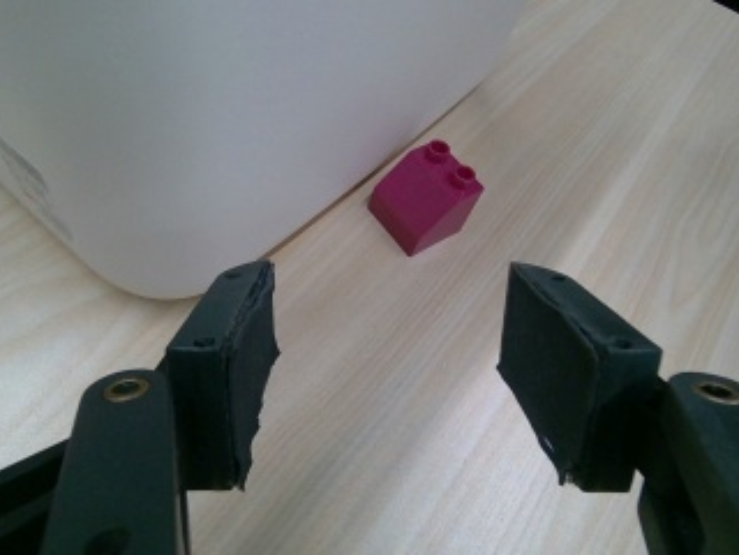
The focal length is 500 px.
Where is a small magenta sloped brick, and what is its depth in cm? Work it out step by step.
Pixel: (426, 197)
Edges: (391, 233), (460, 164)
Apparent size = √((460 − 391)² + (233 − 164)²) = 98 px
Actual size ≈ 4.0 cm
Depth = focal length × actual size ÷ apparent size = 500 × 4.0 ÷ 98 = 20.4 cm
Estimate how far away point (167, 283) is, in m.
0.17
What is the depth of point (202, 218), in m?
0.15
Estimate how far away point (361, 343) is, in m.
0.19
